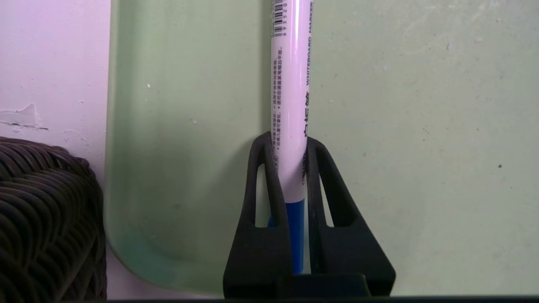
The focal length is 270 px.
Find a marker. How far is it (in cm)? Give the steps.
Pixel: (291, 105)
Endpoints: (271, 136), (307, 137)
Size in the image = √((307 − 271)² + (137 − 136)²) = 36 px
Real size ≈ 1.4 cm
Depth = focal length × real size ÷ size in the image = 270 × 1.4 ÷ 36 = 10.5 cm
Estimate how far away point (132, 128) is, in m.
0.12
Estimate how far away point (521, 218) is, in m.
0.13
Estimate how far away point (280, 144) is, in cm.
10.6
